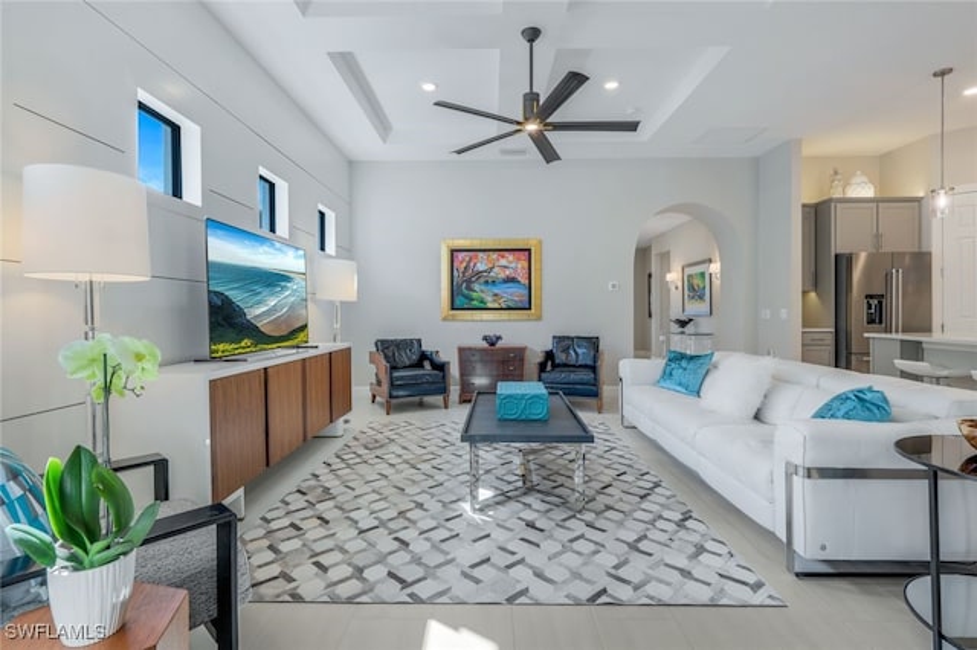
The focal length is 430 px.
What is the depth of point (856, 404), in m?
2.078
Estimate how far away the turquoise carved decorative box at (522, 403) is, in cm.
286.7
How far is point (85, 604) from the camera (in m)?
0.817
